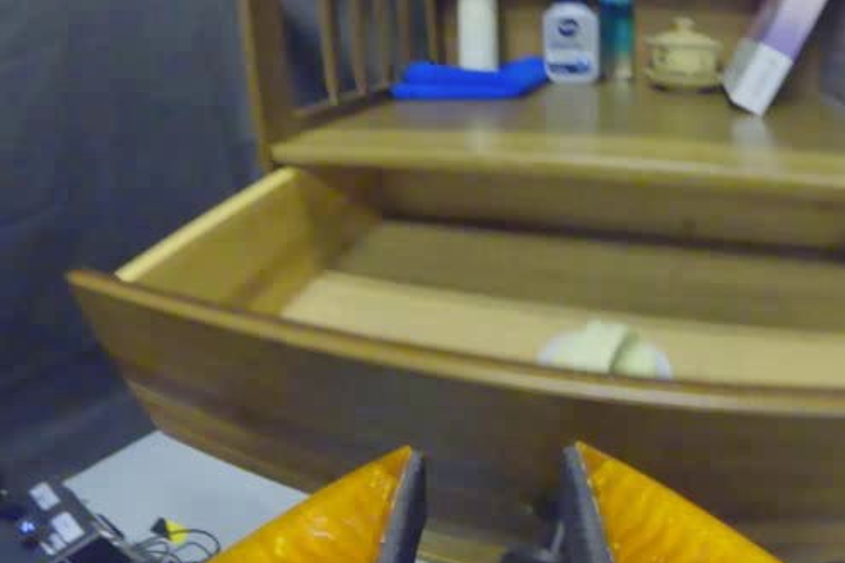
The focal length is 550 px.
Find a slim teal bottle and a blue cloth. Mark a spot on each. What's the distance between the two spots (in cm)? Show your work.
Slim teal bottle: pixel (615, 26), depth ≈ 56.2 cm
Blue cloth: pixel (472, 79), depth ≈ 52.8 cm
Offset across the image ≈ 17.9 cm
Depth offset = 56.2 − 52.8 = 3.4 cm
Total distance = √(offset across the image² + depth offset²) = √(17.9² + 3.4²) = 18.2 cm
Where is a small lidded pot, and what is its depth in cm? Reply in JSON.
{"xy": [681, 57], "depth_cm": 51.3}
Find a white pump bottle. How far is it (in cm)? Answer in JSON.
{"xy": [478, 12], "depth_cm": 58.2}
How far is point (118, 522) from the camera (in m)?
0.740
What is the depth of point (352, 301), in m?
0.407
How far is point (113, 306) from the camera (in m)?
0.217
